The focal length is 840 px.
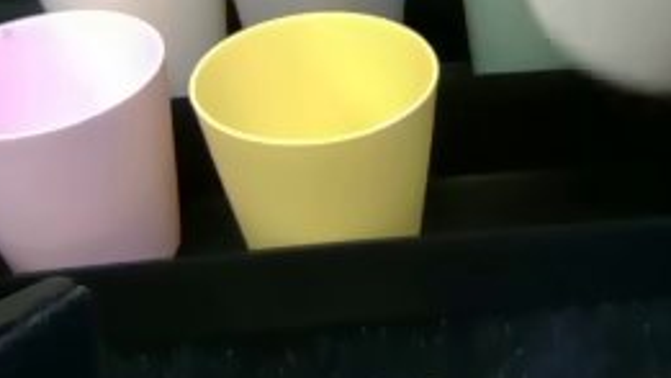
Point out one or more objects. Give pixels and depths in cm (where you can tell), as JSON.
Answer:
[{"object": "yellow cup", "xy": [317, 129]}, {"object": "cup tray", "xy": [494, 253], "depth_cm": 26.7}]

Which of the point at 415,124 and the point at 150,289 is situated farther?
the point at 150,289

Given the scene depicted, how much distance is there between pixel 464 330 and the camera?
0.287 meters

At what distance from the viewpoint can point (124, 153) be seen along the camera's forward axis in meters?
0.265

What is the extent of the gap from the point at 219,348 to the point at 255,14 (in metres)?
0.125

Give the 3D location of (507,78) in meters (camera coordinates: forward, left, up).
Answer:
(0.318, -0.067, 0.043)

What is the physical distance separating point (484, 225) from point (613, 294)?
0.194 feet

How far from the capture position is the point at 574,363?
0.887 feet

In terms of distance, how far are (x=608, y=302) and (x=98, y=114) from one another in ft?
0.584

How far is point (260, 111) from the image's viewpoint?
11.59 inches

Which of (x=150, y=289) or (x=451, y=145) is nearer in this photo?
(x=150, y=289)

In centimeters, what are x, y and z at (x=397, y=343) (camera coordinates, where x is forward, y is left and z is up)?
(28.5, -2.2, -5.1)

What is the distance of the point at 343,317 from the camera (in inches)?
11.32

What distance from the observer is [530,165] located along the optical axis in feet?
1.112

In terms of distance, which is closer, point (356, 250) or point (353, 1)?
point (356, 250)

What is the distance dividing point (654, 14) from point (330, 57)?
0.451 ft

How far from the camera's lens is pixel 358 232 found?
0.868ft

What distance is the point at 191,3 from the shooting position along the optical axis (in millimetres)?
330
